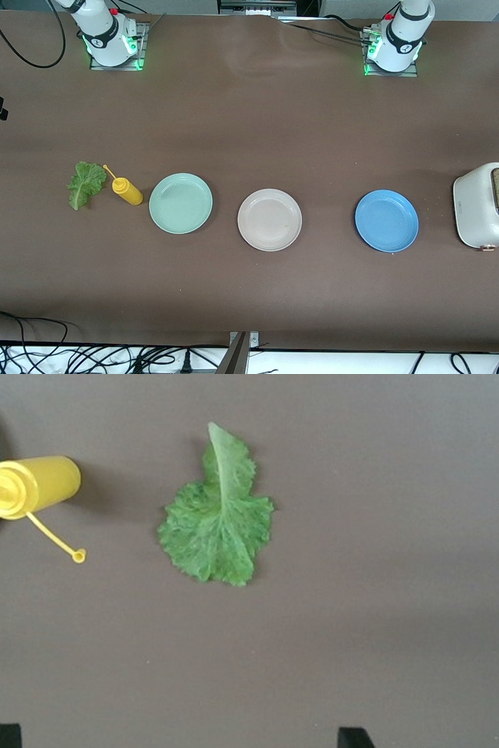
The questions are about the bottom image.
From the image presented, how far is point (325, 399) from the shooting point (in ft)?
1.821

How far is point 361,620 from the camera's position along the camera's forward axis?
2.013 feet

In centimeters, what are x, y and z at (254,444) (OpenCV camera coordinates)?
(0.5, -12.3, 56.3)

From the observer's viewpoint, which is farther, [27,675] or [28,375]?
[27,675]

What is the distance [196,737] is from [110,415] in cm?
38.1

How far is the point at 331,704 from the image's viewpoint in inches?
25.05

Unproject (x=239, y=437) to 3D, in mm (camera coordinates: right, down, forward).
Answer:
(-11, -130, 561)

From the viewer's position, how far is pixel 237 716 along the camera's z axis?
0.636 meters

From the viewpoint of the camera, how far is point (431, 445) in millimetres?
571

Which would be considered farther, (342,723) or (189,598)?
(342,723)

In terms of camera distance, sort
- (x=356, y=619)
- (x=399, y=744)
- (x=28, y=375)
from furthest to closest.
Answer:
(x=399, y=744) → (x=356, y=619) → (x=28, y=375)

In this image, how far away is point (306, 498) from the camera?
0.579 metres

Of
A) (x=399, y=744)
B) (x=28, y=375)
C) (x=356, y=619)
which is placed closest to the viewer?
(x=28, y=375)

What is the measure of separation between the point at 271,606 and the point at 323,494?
0.448 ft

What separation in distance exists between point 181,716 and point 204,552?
0.664 feet

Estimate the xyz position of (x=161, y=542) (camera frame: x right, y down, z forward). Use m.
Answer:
(-0.096, -0.020, 0.581)

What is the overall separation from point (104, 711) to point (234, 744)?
15.8 centimetres

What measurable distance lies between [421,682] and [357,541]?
0.184 metres

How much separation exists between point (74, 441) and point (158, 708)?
0.318 meters

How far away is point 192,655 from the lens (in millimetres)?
616

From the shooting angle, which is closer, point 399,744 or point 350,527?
point 350,527

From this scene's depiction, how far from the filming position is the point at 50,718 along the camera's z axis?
0.627 metres

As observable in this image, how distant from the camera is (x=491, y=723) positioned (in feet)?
2.132
